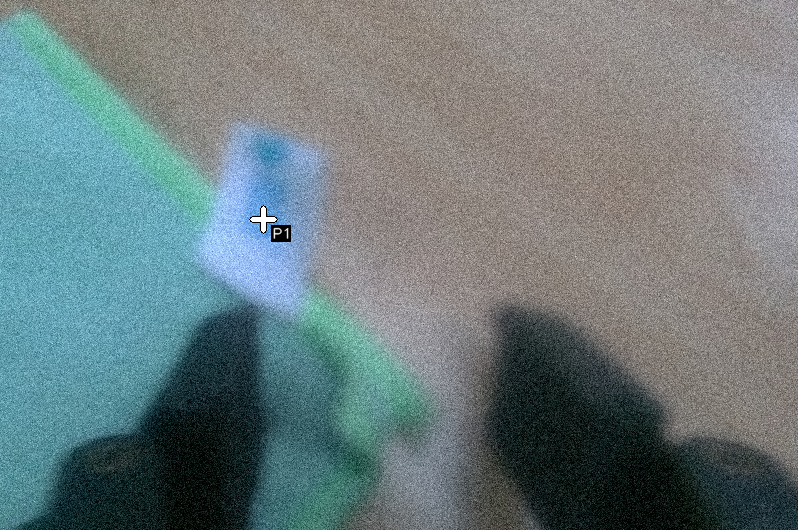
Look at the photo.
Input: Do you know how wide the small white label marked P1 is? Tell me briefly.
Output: My estimate is 1.8cm.
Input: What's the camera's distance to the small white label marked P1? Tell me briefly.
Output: I'd say 9.9cm.
